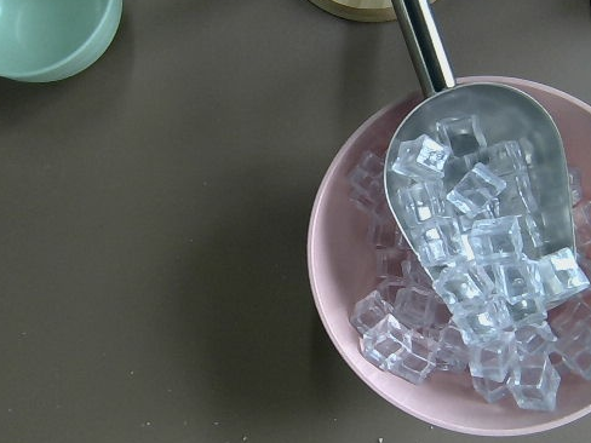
**distance from camera to point column 105, row 229?
A) 0.435 m
B) 0.760 m**
A

**Guess how far point column 206, row 385 is from the lens.
A) 0.873 m
B) 0.413 m**
B

**What's the distance to point column 394, row 65 from the camera position?
A) 0.424 m
B) 0.785 m**
A

**Depth reading at point column 74, row 241?
A) 0.437 m
B) 0.211 m
C) 0.049 m
D) 0.102 m**
A

**Camera-to-point column 12, row 401 range?
A) 0.427 m
B) 0.229 m**
A

**Point column 285, row 108 is how far from the camera?
A) 0.150 m
B) 0.430 m
C) 0.729 m
D) 0.254 m**
B

**Where along the depth axis is point column 384, row 98, counting from the camera?
A) 0.423 m
B) 0.276 m**
A

